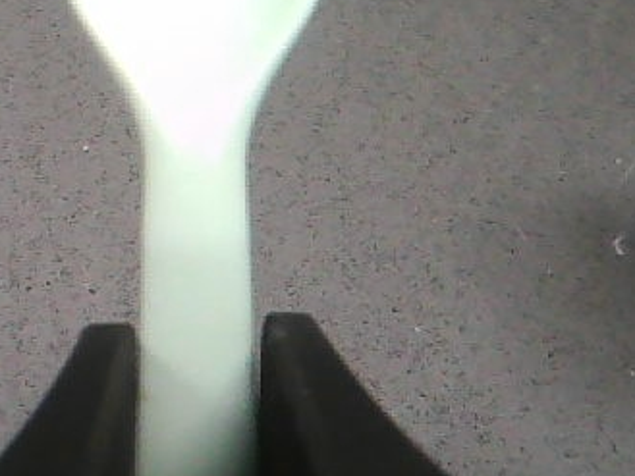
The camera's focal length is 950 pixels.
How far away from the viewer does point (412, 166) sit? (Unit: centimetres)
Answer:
61.4 cm
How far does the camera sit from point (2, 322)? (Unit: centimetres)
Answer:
45.6 cm
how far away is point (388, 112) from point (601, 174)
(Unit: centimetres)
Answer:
14.8 cm
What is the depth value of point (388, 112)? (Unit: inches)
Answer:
25.2 in
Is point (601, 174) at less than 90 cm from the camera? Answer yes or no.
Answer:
yes
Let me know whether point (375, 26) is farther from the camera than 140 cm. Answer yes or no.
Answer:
no
